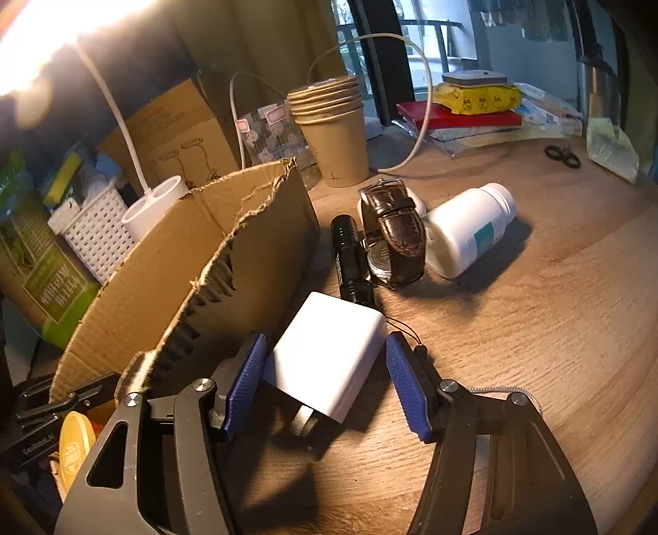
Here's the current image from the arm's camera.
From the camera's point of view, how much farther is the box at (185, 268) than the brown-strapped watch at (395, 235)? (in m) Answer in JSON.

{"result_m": 0.088}

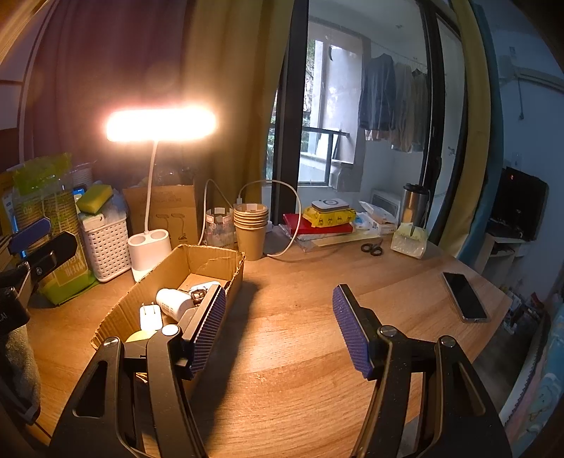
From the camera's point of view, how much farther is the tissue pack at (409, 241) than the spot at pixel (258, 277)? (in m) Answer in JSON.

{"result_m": 0.070}

